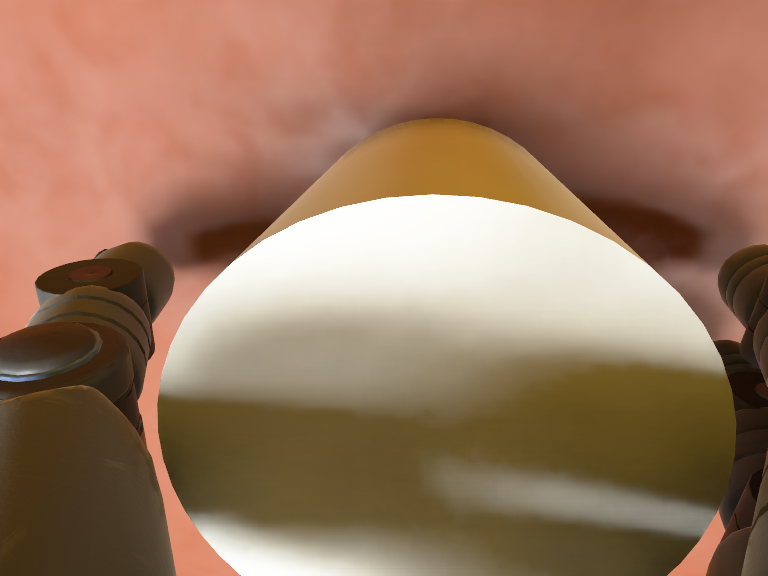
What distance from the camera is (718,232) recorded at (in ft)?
0.52

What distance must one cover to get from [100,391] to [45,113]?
4.85 inches

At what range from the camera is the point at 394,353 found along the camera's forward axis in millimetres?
72

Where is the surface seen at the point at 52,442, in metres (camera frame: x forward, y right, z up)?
(0.070, -0.046, -0.022)

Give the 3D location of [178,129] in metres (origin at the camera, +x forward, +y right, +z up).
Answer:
(0.163, -0.066, 0.051)

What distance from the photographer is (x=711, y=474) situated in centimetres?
7.6

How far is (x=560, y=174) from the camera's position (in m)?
0.16

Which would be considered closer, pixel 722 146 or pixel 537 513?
pixel 537 513

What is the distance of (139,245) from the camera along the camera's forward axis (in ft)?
0.49

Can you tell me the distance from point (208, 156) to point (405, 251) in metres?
0.12

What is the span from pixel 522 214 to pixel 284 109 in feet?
0.38

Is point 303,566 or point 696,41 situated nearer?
point 303,566

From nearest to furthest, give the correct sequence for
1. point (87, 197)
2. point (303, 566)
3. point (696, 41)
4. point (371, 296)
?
point (371, 296)
point (303, 566)
point (696, 41)
point (87, 197)

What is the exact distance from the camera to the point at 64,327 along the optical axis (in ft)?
0.31

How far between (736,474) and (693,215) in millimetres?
85

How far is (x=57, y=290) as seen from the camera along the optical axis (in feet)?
0.39

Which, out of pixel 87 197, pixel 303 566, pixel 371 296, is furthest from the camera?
pixel 87 197

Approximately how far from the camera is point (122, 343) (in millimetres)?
97

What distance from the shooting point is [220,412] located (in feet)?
0.26

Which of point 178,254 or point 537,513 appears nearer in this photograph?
point 537,513

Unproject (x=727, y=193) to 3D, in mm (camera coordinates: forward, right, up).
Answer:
(155, 106, 29)

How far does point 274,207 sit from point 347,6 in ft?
0.21
